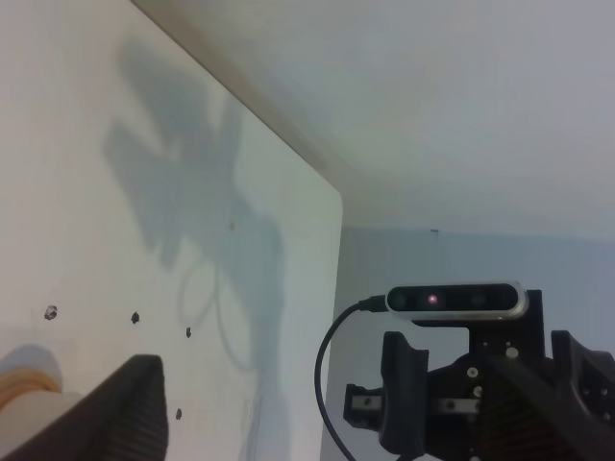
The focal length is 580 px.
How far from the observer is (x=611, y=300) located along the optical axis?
2.972ft

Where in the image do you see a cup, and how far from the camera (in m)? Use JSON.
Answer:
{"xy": [29, 417], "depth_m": 0.274}

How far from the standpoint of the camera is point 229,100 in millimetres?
467

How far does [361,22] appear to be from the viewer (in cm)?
42.6

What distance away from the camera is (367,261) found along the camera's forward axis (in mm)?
1042

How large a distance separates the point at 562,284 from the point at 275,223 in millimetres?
571

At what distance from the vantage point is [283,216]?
1.928 feet

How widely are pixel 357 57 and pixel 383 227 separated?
21.95 inches

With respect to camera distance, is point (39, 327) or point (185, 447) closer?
point (39, 327)

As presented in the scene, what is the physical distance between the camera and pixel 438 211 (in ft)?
2.89

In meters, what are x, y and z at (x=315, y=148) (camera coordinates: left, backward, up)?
(-0.011, -0.679, 0.092)

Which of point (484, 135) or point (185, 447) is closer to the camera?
point (185, 447)

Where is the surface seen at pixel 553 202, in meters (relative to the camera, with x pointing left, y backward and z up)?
(-0.327, -0.779, 0.034)

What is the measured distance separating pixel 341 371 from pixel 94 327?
2.200ft

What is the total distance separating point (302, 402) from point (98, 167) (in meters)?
0.43

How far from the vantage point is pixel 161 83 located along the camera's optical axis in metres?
0.38

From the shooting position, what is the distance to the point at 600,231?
0.89 metres

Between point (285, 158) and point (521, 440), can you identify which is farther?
point (285, 158)
